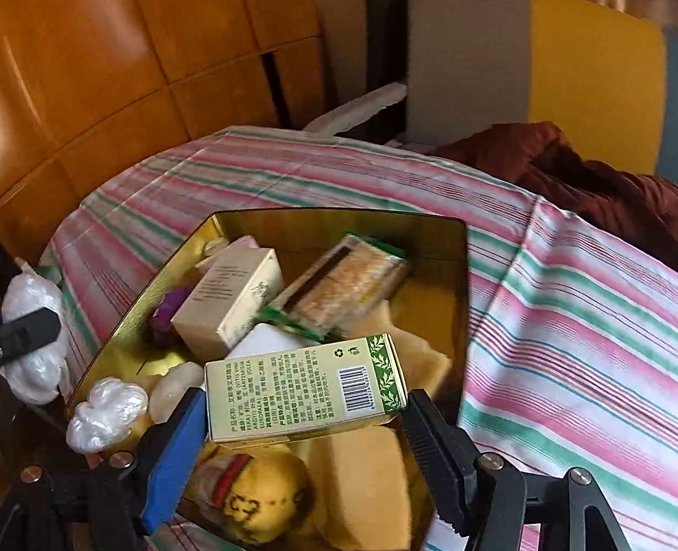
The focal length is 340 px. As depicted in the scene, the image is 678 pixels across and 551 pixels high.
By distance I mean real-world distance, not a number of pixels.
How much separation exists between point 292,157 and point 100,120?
0.594 meters

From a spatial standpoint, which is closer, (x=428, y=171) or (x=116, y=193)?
(x=428, y=171)

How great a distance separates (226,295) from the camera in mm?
250

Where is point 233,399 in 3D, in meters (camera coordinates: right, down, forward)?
(-0.036, 0.043, 0.106)

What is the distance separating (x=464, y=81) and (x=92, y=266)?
38.47 inches

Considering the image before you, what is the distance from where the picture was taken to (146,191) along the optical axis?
59.3 centimetres

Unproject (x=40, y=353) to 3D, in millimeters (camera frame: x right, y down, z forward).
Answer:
(-147, 35, 113)

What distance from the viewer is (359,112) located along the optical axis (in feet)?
2.533

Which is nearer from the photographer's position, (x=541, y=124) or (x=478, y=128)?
(x=541, y=124)

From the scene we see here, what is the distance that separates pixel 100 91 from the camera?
617 millimetres

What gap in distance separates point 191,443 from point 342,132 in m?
0.790

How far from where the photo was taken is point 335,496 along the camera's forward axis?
13.0cm

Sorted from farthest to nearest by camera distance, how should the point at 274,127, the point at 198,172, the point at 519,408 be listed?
1. the point at 274,127
2. the point at 198,172
3. the point at 519,408

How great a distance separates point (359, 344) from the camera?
0.393ft

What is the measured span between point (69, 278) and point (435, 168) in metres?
0.597

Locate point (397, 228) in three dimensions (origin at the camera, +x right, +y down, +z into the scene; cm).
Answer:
(5.4, -4.3, 30.5)

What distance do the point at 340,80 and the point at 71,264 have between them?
1290 millimetres

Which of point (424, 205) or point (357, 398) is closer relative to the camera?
point (357, 398)

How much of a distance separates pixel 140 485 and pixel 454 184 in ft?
1.461

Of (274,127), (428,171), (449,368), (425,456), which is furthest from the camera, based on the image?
(274,127)

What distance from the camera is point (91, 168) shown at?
0.679 meters

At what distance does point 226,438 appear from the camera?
98 mm

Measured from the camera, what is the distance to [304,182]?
1.563 ft
